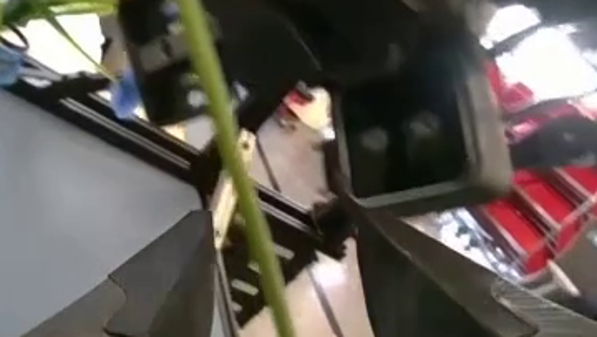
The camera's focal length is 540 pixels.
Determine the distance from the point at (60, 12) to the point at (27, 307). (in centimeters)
I get 21 centimeters.
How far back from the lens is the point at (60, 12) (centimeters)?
Approximately 36 centimeters.
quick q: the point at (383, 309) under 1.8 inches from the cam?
No.
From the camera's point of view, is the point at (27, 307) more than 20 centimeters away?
Yes.
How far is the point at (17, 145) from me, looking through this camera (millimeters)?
Roughly 504 millimeters.
